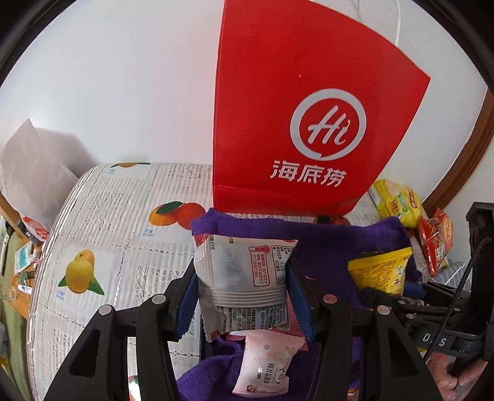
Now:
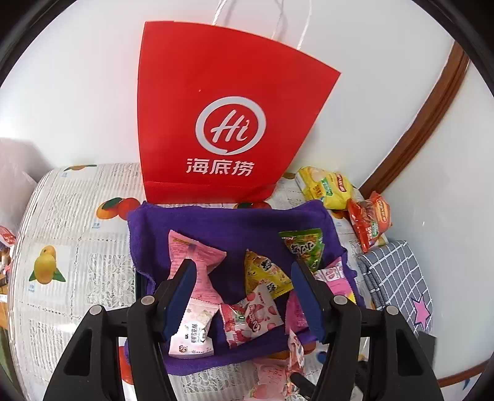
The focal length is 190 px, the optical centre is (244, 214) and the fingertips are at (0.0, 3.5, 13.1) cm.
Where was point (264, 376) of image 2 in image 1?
out of view
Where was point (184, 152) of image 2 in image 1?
[271, 152]
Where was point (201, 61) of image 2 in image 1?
[301, 43]
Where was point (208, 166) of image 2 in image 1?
[297, 172]
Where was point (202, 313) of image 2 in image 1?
[283, 350]
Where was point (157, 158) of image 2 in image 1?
[236, 157]
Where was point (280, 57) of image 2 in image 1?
[381, 52]
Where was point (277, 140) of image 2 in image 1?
[372, 147]
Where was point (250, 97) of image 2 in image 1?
[353, 92]
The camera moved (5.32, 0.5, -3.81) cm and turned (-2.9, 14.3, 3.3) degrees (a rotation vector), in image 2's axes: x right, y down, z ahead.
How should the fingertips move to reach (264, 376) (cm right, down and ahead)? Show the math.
Match in image 1: out of view, so can't triangulate
Estimated depth ≈ 16.5 cm
Right of the camera ≈ 2.5 cm
Down from the camera ≈ 19.5 cm
From the fingertips = (right, down, depth) − fingertips = (2.5, 19.5, 16.5) − (0.0, 3.5, 13.1) = (2.5, 16.0, 3.4) cm
Between the fingers? no
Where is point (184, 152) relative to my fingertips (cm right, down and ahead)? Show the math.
Match in image 1: (271, 152)
Lens distortion: too large to triangulate
Estimated depth ≈ 22.4 cm
Right of the camera ≈ -7.6 cm
Down from the camera ≈ -7.9 cm
From the fingertips = (right, down, depth) − fingertips = (-7.6, -7.9, 22.4) − (0.0, 3.5, 13.1) = (-7.6, -11.4, 9.3) cm
Between the fingers? no
